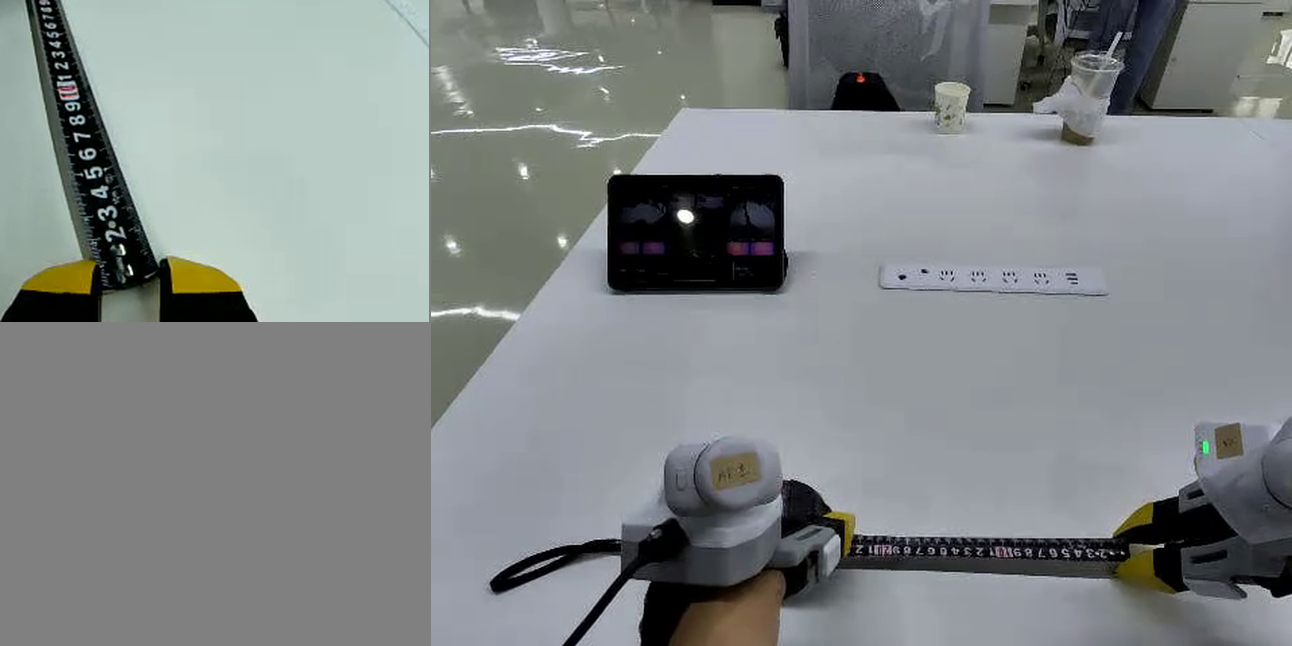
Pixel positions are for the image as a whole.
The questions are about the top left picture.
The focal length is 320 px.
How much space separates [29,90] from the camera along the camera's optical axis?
15.4 centimetres

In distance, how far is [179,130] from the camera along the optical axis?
0.167 m

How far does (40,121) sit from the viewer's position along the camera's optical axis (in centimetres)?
14.8

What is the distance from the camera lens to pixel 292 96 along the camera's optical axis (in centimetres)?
19.8

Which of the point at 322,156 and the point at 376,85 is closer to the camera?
the point at 322,156

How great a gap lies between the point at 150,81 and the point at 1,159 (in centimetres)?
9.4

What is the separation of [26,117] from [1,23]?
3.47 inches

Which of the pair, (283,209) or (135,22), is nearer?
(283,209)

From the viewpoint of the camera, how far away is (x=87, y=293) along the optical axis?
0.082 metres

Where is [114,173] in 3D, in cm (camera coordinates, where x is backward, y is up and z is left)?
(-13.4, -0.6, 4.3)

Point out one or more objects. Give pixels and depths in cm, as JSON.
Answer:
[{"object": "blade", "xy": [76, 111], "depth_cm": 14.6}]

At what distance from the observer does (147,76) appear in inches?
6.99

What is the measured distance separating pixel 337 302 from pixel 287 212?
58 mm

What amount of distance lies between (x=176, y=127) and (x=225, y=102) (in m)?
0.035

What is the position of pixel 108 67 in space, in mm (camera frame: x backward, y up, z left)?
(-174, 54, 62)

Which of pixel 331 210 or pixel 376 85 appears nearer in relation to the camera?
pixel 331 210

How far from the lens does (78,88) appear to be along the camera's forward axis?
15.4 cm

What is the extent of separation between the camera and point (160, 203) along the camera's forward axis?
14.8cm
